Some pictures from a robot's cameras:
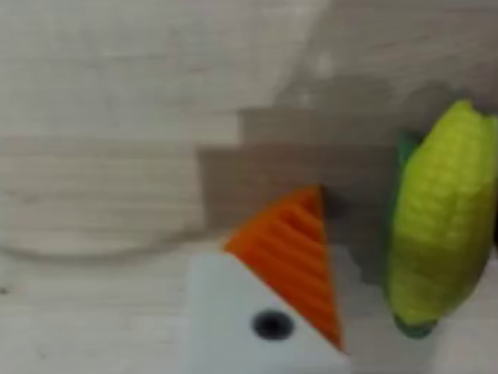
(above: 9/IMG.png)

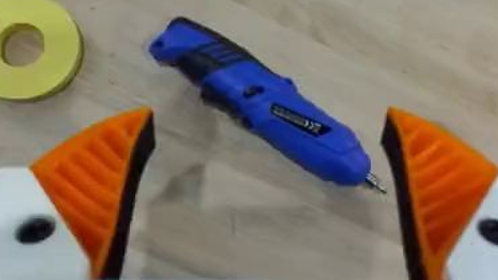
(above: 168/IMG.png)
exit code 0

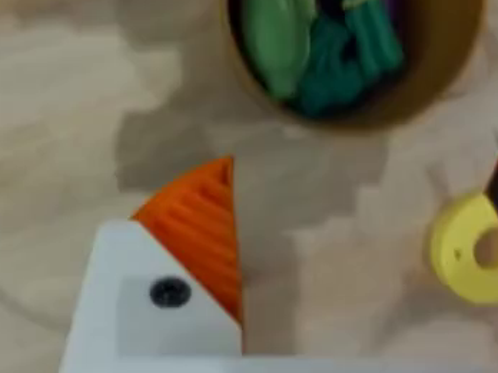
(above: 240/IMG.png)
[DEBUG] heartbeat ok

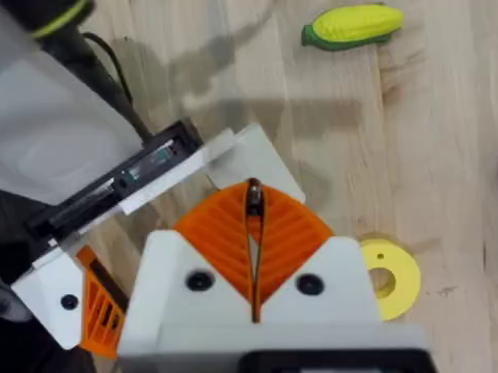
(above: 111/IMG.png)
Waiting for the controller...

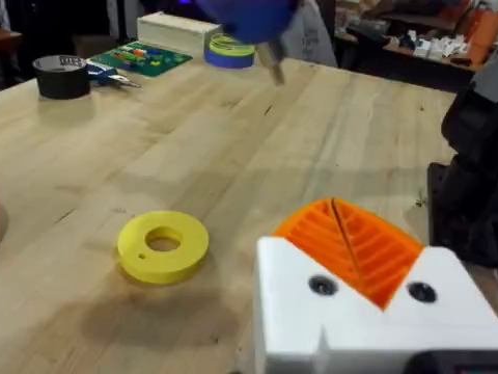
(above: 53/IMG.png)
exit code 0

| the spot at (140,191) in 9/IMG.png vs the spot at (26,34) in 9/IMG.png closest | the spot at (26,34) in 9/IMG.png |
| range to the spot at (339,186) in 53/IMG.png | 20 inches |
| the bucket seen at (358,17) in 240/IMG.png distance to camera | 13 inches |
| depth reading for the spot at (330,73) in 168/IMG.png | 17 inches |
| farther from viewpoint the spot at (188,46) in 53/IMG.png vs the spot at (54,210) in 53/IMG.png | the spot at (188,46) in 53/IMG.png |
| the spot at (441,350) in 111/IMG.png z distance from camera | 17 inches |
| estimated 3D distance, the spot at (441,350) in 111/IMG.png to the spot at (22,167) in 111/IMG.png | 18 inches |
